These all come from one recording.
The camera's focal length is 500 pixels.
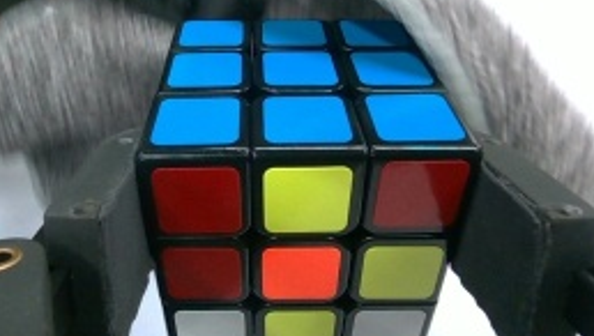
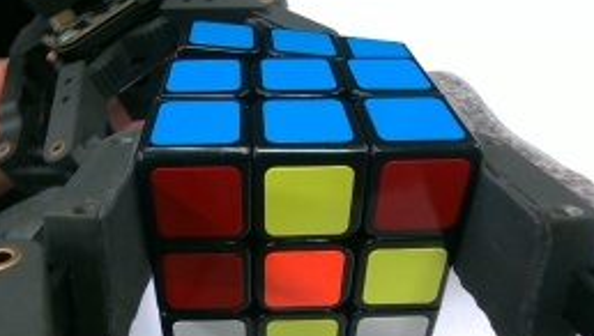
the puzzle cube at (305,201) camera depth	82 mm
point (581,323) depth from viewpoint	72 mm
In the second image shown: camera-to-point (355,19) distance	412 mm
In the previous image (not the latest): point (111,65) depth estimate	143 mm
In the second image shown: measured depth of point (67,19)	181 mm
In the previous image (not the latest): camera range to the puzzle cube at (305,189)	81 mm
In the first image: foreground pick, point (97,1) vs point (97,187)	point (97,187)
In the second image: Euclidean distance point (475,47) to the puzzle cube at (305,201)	289 mm
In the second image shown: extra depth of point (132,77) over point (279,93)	106 mm
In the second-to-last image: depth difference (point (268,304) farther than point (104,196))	28 mm
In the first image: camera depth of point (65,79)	143 mm
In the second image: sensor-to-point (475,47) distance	333 mm
